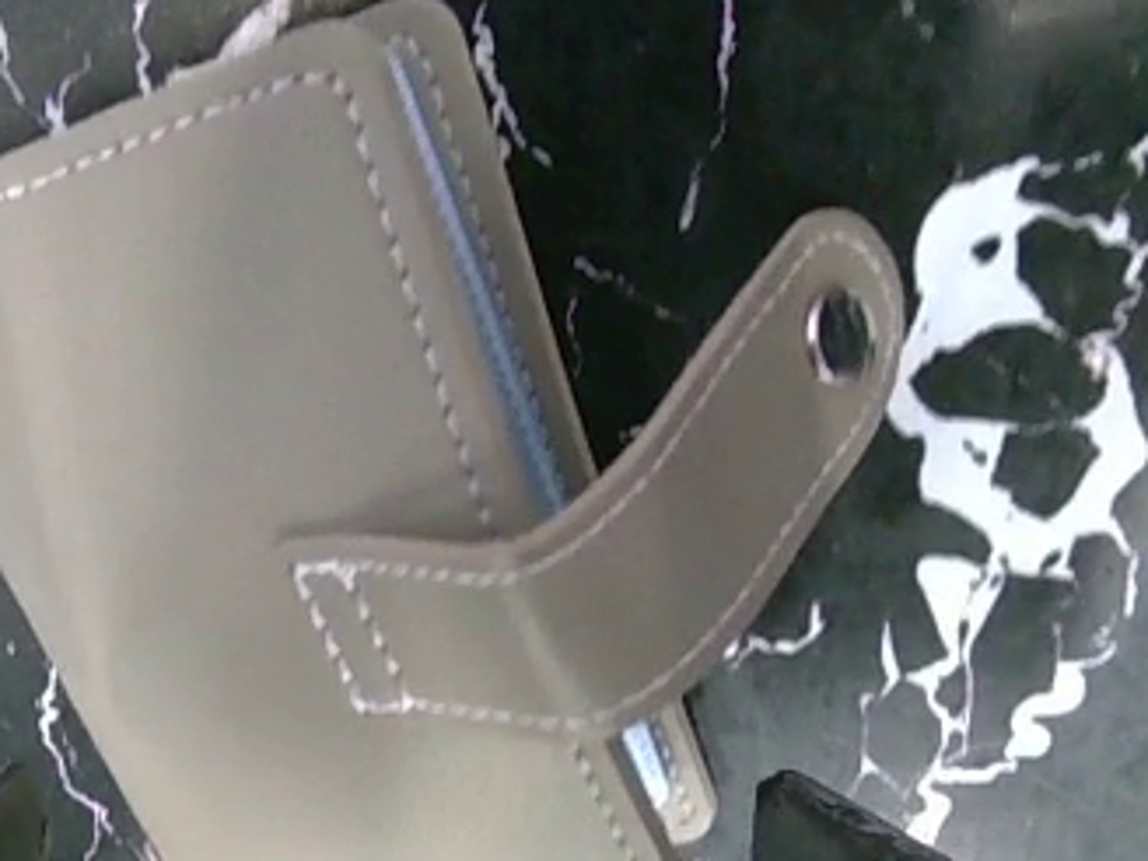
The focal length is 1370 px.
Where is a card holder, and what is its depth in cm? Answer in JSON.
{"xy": [218, 344], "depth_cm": 12.4}
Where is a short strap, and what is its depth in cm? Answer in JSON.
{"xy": [579, 624], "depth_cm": 11.4}
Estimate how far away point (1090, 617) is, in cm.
14.8
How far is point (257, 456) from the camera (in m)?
0.128
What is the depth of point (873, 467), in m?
0.145
